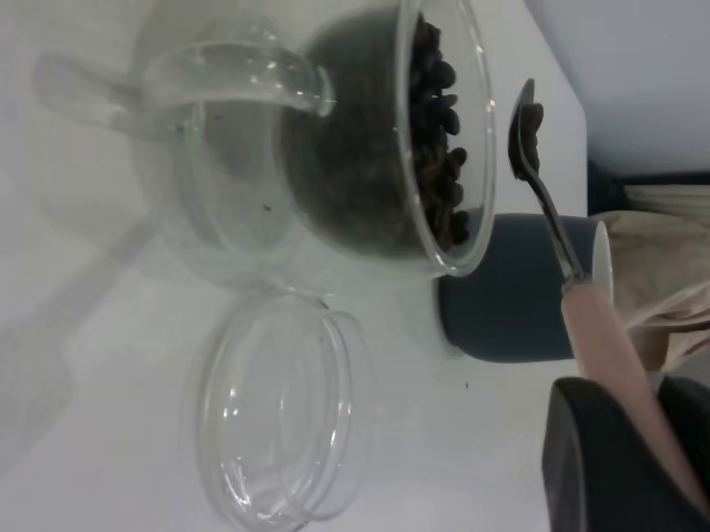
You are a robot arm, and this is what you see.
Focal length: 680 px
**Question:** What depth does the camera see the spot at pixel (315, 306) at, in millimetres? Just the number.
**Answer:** 277

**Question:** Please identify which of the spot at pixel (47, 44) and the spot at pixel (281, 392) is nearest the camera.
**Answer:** spot at pixel (47, 44)

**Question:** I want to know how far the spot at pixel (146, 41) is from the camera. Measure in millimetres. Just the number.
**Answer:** 202

